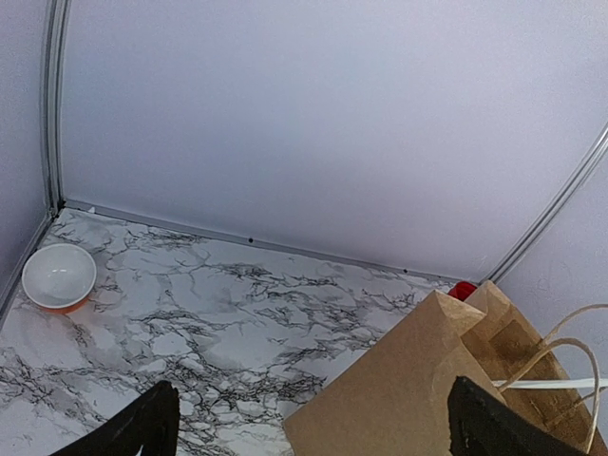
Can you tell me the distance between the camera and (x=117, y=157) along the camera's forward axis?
50.8 cm

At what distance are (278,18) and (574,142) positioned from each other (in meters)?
0.769

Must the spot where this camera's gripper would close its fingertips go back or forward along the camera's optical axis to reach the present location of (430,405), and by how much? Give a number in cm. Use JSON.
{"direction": "forward", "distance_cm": 11.7}

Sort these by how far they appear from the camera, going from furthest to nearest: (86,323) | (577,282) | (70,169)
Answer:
(577,282)
(70,169)
(86,323)

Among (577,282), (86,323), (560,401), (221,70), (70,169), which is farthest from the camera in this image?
(577,282)

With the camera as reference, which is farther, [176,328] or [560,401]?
[176,328]

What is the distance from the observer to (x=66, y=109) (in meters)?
0.426

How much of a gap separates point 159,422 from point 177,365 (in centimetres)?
37.4

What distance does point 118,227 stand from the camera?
53.2 centimetres

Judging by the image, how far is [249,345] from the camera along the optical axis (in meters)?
0.475

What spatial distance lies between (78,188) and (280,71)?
0.461m

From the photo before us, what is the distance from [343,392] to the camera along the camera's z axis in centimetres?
30.3

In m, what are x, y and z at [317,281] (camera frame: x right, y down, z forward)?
(0.016, 0.096, 0.645)

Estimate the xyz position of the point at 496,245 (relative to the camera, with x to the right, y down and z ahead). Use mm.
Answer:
(545, 33, 829)

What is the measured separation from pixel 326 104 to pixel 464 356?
1.469 feet

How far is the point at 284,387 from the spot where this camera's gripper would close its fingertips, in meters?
0.393

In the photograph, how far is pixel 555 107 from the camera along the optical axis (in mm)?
547

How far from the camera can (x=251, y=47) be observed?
43.0 centimetres

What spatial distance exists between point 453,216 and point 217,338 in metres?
0.593

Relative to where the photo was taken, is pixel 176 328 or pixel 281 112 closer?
pixel 176 328

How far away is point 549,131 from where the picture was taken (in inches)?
23.17

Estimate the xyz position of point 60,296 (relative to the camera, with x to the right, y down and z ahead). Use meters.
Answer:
(-0.373, 0.094, 0.374)

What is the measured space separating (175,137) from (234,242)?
0.246 meters

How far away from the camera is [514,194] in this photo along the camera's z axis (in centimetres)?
70.5

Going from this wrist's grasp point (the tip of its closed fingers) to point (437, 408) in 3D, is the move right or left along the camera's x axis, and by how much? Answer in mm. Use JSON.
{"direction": "right", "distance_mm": 95}

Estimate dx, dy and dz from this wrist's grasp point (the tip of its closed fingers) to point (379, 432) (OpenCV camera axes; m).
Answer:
(0.063, 0.129, 0.159)
